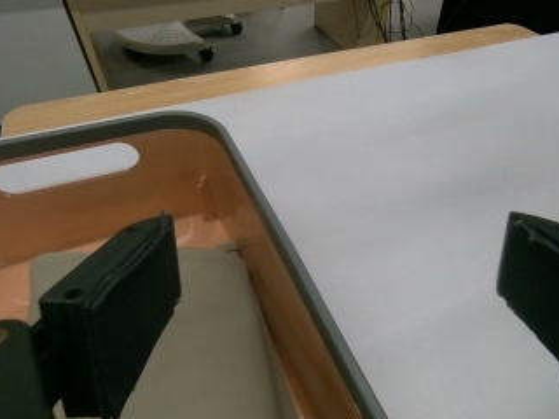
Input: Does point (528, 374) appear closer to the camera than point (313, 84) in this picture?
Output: Yes.
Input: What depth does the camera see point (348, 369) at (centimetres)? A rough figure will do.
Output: 13 cm.
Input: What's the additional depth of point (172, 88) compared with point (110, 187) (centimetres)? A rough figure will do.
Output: 22 cm.
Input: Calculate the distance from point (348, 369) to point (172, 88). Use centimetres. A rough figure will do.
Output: 43 cm.
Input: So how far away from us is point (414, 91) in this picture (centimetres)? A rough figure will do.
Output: 44 cm.
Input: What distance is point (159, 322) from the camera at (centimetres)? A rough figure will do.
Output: 9 cm.
